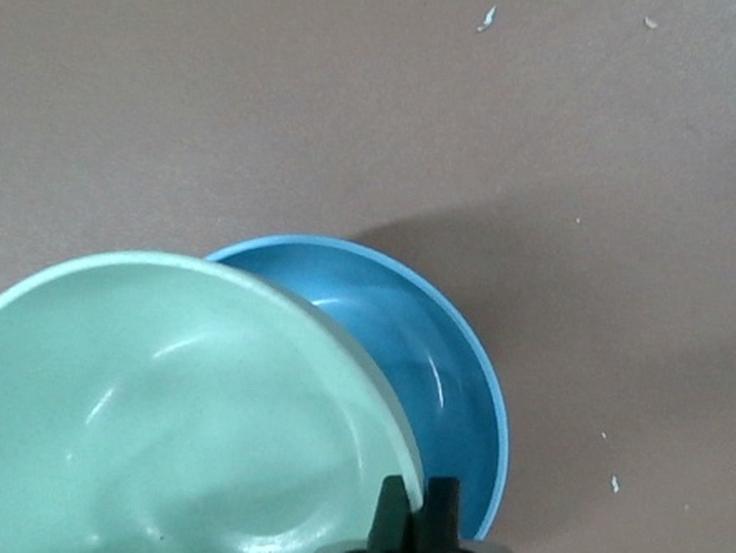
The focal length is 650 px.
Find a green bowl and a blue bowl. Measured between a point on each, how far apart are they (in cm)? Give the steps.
Green bowl: at (150, 420), depth ≈ 17.7 cm
Blue bowl: at (413, 332), depth ≈ 22.8 cm
Offset in the image plane ≈ 7.2 cm
Depth offset = 22.8 - 17.7 = 5.1 cm
Distance = sqrt(offset in the image plane^2 + depth offset^2) = sqrt(7.2^2 + 5.1^2) = 8.8 cm
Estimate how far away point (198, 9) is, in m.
0.245
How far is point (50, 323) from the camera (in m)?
0.153
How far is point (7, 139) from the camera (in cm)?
25.9
